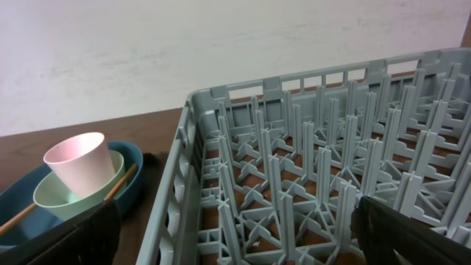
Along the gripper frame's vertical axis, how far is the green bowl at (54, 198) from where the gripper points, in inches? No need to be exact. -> Shift 6 in down.
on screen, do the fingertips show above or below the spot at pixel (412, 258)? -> In the picture, the fingertips are above the spot at pixel (412, 258).
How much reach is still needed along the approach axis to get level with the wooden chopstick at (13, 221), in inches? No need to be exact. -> The wooden chopstick at (13, 221) is 6 in ahead.
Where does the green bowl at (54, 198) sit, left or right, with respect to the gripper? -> Pretty sure it's left.
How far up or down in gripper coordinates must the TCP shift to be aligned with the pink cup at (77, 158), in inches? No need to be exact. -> Shift 3 in down.
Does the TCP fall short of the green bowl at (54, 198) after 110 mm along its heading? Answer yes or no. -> Yes
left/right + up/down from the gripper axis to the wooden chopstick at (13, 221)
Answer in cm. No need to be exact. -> Shift 26 cm left and 14 cm down.
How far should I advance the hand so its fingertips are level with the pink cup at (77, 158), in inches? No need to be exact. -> Approx. 7 in.
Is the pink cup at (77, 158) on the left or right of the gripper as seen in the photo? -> Pretty sure it's left.
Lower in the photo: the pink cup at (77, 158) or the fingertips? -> The fingertips are lower in the photo.
